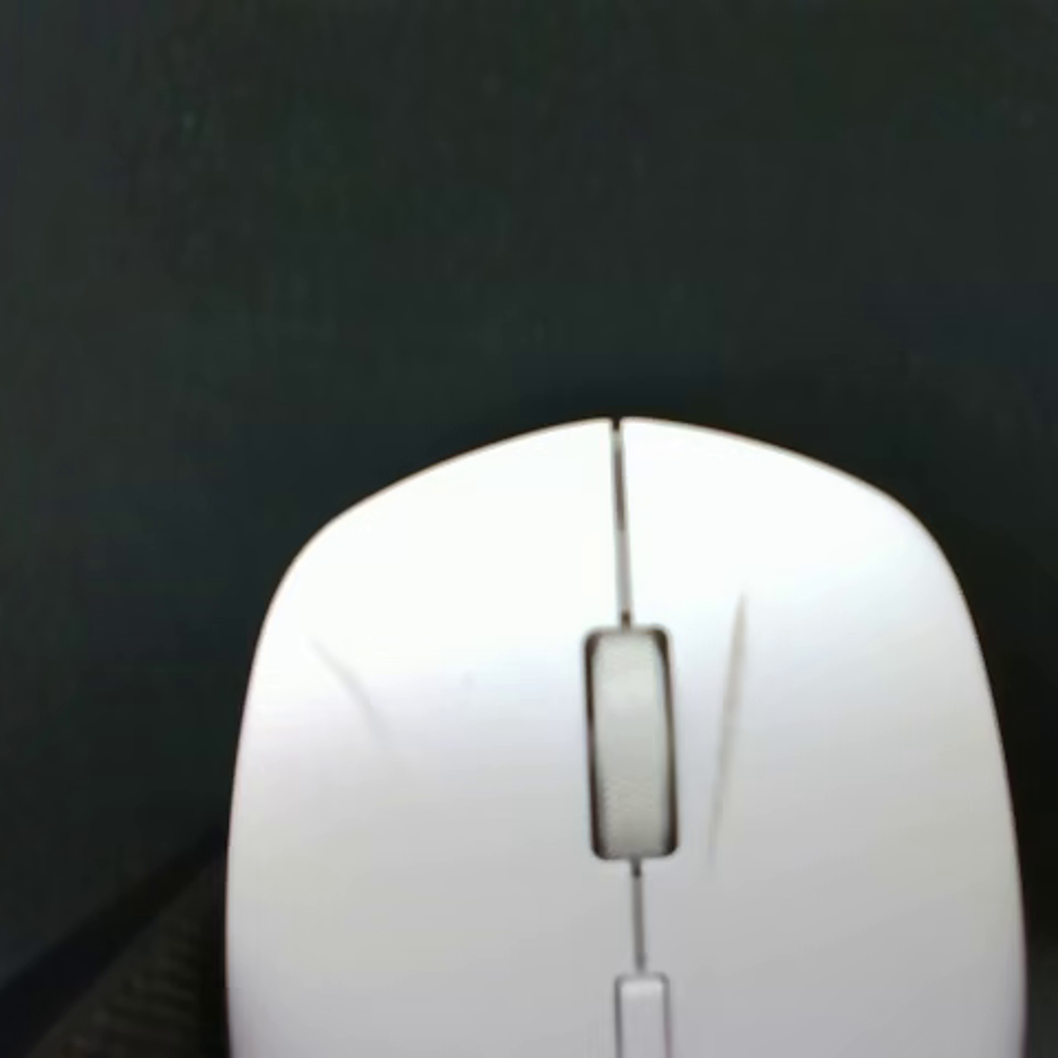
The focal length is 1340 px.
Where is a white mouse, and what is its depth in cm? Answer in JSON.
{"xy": [620, 765], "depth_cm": 9.1}
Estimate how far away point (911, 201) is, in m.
0.100
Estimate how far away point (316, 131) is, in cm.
9.6
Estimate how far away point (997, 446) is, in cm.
10.6
